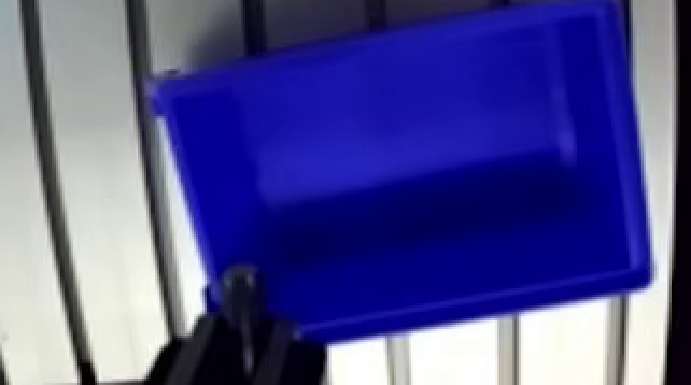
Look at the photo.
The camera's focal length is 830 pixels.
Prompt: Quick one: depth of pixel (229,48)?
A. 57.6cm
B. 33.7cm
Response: B. 33.7cm

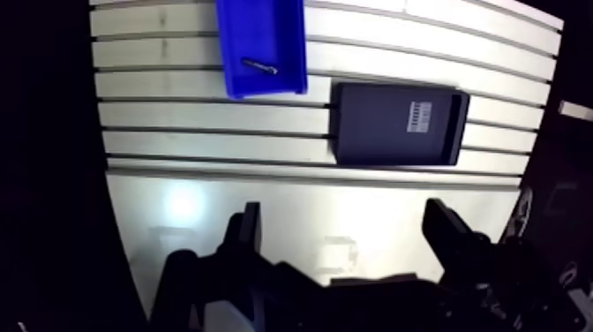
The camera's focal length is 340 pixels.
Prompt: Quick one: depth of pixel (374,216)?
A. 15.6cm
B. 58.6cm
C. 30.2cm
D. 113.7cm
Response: B. 58.6cm

